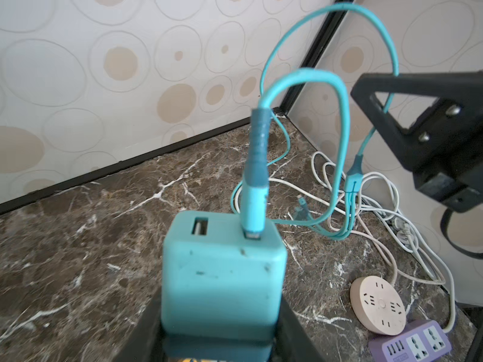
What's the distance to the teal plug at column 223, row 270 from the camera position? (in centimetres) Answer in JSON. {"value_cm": 6.2}
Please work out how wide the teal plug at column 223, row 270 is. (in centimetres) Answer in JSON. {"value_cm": 3.8}
